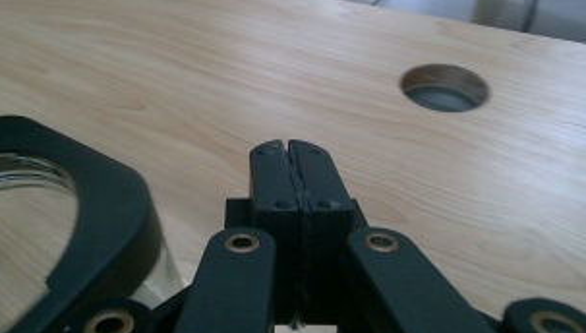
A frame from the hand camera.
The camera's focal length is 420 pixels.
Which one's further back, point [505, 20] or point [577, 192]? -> Point [505, 20].
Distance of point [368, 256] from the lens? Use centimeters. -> 7.0cm.
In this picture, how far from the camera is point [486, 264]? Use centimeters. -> 17.2cm.
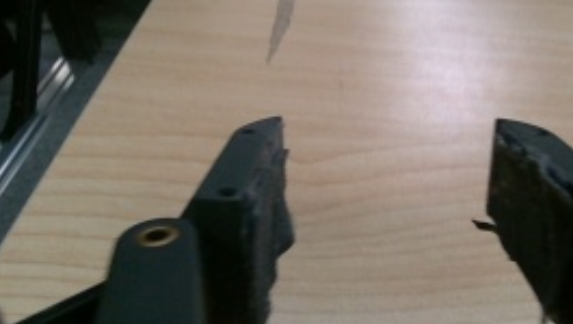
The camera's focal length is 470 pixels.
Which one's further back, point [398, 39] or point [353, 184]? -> Point [398, 39].
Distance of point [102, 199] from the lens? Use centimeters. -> 16.7cm.
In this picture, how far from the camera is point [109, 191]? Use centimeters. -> 17.0cm.
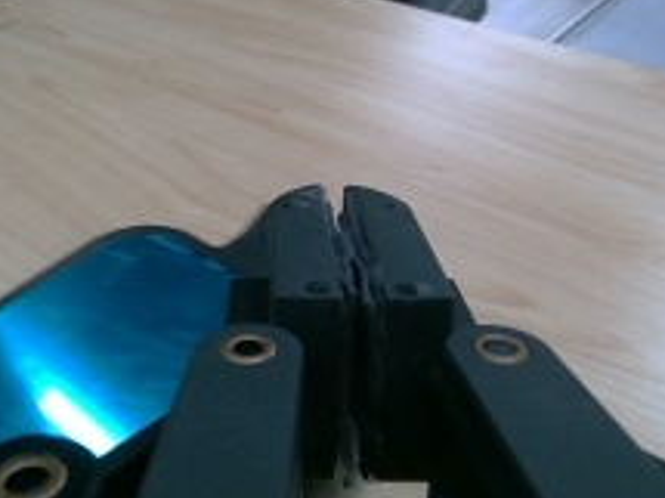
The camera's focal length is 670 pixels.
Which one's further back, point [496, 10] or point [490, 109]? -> Point [496, 10].
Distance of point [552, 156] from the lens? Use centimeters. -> 34.5cm.
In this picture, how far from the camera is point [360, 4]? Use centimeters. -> 49.5cm.
